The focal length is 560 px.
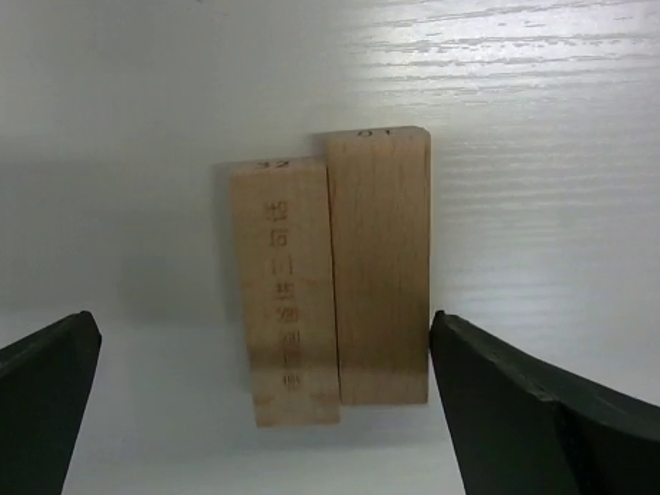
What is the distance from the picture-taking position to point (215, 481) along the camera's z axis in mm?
182

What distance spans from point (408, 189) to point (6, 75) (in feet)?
0.350

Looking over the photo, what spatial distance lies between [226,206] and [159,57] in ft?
0.137

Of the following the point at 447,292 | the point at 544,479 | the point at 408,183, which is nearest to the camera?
the point at 544,479

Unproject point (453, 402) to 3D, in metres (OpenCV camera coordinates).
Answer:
(0.029, 0.036, 0.133)

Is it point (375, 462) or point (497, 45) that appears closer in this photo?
point (497, 45)

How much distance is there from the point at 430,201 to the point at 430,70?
33 millimetres

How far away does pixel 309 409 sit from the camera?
159 millimetres

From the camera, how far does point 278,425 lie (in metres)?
0.160

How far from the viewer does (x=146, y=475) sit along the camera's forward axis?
0.591 ft

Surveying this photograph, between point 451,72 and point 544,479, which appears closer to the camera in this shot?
point 544,479

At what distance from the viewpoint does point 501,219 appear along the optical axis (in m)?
0.156

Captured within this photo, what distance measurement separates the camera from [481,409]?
114mm

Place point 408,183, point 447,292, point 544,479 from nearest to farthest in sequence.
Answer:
point 544,479 → point 408,183 → point 447,292

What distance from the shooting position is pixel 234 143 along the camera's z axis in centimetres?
14.6

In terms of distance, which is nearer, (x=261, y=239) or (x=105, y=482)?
(x=261, y=239)

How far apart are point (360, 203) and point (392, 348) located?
41 millimetres

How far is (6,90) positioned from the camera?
0.139m

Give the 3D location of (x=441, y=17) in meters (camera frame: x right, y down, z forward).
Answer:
(0.027, -0.056, 0.139)

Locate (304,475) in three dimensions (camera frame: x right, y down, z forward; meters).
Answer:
(-0.009, 0.075, 0.182)

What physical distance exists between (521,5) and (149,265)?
4.62 inches

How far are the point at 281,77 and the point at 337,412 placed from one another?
93 millimetres

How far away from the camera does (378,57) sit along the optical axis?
141 mm
